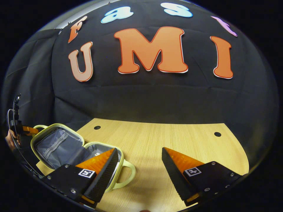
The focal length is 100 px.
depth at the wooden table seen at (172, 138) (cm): 48.3
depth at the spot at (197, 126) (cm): 55.6
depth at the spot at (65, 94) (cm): 65.3
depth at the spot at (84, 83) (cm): 57.6
